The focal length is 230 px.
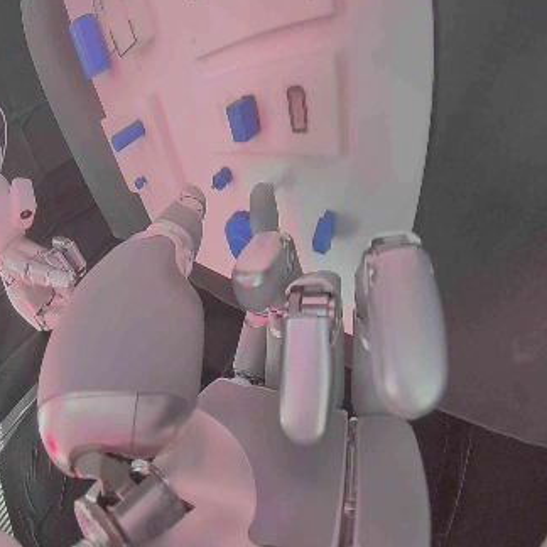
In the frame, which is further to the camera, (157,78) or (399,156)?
(157,78)

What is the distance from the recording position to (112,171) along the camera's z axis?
0.35 meters

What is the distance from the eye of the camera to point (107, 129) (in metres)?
0.24

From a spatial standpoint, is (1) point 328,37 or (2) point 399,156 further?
(2) point 399,156

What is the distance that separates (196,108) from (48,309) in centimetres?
29.0

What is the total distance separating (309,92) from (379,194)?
6.8 centimetres

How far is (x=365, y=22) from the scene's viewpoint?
8.5 centimetres

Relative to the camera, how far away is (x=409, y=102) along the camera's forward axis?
0.325 ft

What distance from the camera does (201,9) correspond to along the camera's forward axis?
4.19 inches

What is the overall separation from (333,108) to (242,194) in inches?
4.56

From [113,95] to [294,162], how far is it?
0.824ft

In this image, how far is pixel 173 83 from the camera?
6.41 inches

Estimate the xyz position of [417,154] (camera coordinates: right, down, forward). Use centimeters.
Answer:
(8.5, -5.1, 11.3)

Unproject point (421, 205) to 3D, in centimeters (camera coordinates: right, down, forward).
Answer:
(9.8, -3.3, 13.4)

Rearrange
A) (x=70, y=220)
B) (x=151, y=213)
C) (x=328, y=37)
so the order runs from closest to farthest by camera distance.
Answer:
(x=328, y=37) < (x=151, y=213) < (x=70, y=220)

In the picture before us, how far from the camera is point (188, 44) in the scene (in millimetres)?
128

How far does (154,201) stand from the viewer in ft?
0.98

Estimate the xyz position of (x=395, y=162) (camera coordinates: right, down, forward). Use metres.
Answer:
(0.075, -0.050, 0.123)

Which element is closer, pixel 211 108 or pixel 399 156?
pixel 399 156

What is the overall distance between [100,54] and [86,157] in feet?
1.12

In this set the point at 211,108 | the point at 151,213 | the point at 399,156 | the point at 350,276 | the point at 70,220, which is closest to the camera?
the point at 399,156

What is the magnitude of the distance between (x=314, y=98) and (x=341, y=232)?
0.08m

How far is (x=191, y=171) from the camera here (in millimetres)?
227
